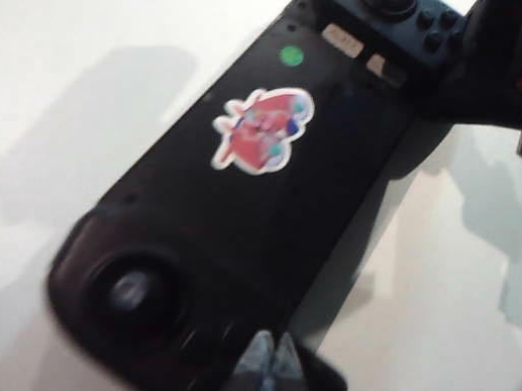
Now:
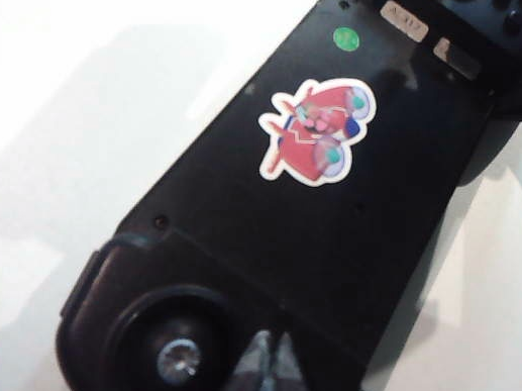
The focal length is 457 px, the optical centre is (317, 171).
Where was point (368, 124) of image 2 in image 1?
[306, 125]
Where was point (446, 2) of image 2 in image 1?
[375, 25]
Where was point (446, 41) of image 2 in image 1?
[378, 57]
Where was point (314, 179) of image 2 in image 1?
[257, 169]
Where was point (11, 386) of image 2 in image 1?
[12, 331]
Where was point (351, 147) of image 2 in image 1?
[291, 143]
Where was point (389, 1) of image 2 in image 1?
[330, 24]
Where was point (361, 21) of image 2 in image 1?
[306, 41]
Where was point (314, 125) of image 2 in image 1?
[260, 125]
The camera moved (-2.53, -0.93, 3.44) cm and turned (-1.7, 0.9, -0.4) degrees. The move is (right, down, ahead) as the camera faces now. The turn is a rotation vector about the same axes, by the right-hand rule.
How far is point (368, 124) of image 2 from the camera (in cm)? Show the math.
Match in image 1: (306, 125)
Lens distortion: small
Corrected for the turn = (306, 125) rotated by (1.7, -0.9, 0.4) degrees = (299, 111)
Parallax in x = 299 - 368 = -69 px
Pixels from centre = 299 - 317 = -18 px
Depth = (focal length × move right - pixels from centre × move ahead) / parallax = (457 × (-2.53) - (-18) × 3.44) / (-69) = (-1156.21 - (-61.92)) / (-69) = -1094.29 / (-69) = 15.9 cm
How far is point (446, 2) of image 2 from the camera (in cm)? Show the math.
Match in image 1: (375, 25)
Lens distortion: small
Corrected for the turn = (375, 25) rotated by (1.7, -0.9, 0.4) degrees = (369, 11)
Parallax in x = 369 - 446 = -77 px
Pixels from centre = 369 - 317 = 52 px
Depth = (focal length × move right - pixels from centre × move ahead) / parallax = (457 × (-2.53) - 52 × 3.44) / (-77) = (-1156.21 - 178.88) / (-77) = -1335.09 / (-77) = 17.3 cm
